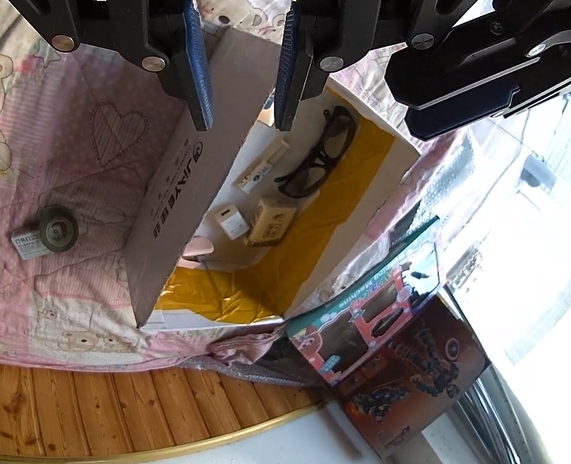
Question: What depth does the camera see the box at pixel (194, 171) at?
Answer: 23.4 cm

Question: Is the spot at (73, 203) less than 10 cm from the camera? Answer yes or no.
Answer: No

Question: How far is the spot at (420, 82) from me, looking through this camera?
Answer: 7.7 cm

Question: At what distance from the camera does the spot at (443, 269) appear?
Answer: 84.4 cm

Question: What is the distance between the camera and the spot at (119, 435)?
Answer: 43.7 cm

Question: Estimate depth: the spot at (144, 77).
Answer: 22.8 cm

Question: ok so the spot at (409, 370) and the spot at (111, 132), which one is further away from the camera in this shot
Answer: The spot at (409, 370)

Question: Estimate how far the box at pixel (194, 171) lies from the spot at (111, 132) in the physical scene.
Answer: 10.5 cm

